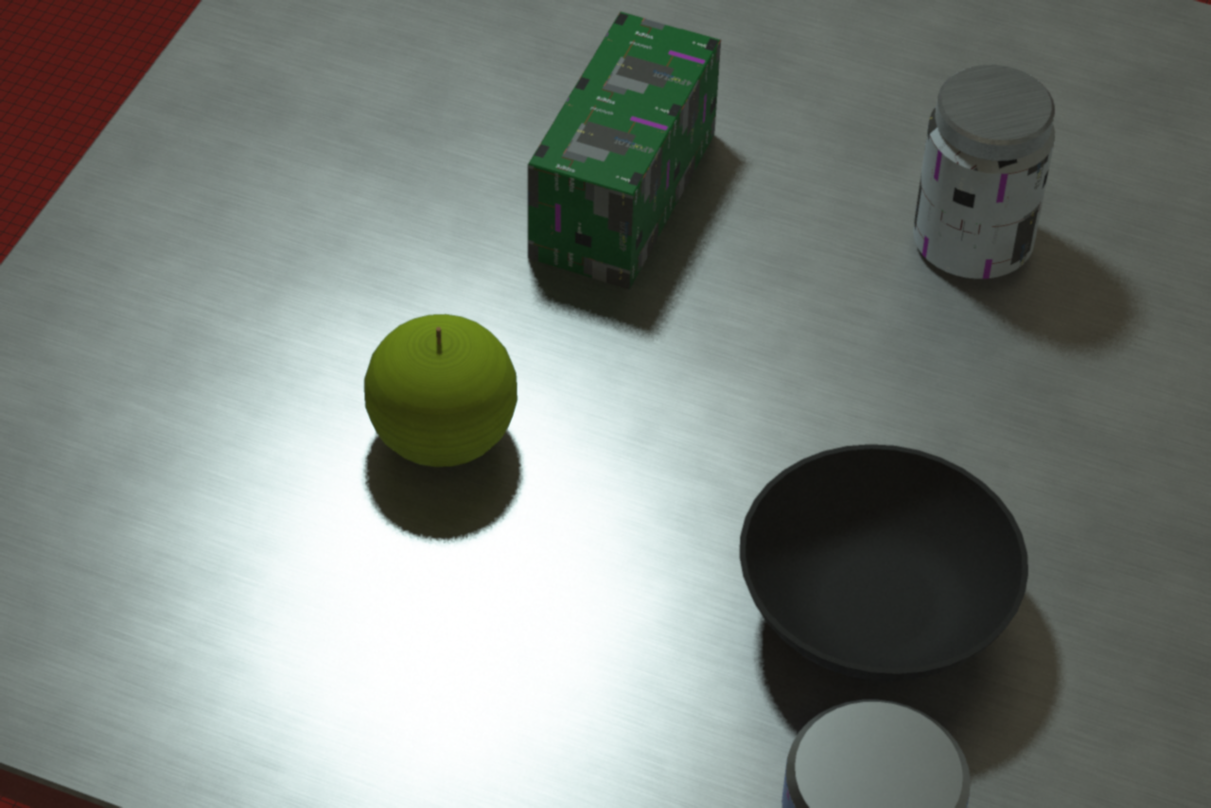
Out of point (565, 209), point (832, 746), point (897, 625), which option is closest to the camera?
point (832, 746)

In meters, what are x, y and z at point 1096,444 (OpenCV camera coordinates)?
(0.256, 0.021, 1.449)

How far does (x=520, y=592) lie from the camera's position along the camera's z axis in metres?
1.38

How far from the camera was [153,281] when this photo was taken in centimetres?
151.1

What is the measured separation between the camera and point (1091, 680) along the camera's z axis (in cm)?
135.0

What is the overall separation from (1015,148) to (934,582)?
0.779 ft

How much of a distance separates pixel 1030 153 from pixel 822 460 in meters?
0.21

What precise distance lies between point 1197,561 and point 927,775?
0.716 ft

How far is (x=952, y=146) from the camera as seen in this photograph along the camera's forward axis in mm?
1463

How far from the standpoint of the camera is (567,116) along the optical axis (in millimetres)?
1496

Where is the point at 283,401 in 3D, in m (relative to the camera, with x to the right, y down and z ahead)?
(-0.169, -0.001, 1.457)

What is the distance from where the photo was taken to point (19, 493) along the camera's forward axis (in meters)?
1.41

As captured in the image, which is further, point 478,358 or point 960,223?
point 960,223

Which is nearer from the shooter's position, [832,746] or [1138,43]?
[832,746]

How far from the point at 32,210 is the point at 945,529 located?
126.9 cm

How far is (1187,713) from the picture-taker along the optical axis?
4.391 ft

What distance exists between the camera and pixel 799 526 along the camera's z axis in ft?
4.56
